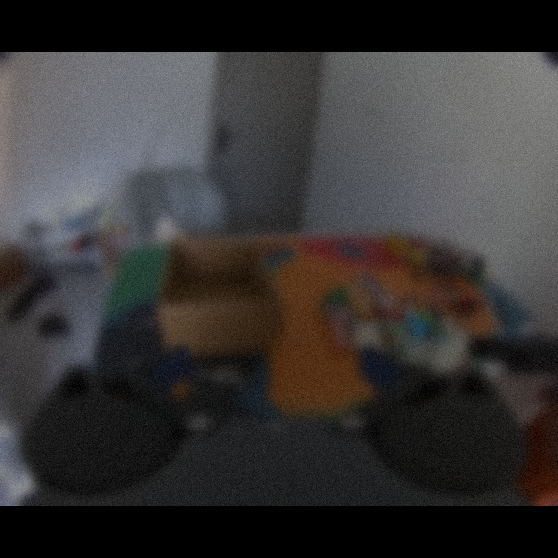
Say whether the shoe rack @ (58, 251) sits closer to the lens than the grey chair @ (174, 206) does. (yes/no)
no
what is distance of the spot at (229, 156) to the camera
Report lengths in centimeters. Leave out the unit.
187.6
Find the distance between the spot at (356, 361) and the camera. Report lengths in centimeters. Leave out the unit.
38.1
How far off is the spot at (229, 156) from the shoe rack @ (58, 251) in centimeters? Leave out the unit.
169.0
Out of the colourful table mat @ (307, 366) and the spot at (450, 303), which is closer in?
colourful table mat @ (307, 366)
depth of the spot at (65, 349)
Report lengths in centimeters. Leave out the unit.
110.6
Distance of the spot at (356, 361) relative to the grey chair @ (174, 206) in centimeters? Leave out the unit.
95.7
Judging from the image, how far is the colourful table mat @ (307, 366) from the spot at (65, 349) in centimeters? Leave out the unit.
148.3
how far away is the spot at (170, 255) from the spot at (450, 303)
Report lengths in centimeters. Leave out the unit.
65.3
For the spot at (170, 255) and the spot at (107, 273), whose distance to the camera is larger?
spot at (107, 273)
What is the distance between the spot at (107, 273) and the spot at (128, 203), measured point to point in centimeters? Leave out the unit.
119.2
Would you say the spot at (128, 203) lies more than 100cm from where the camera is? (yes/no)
no
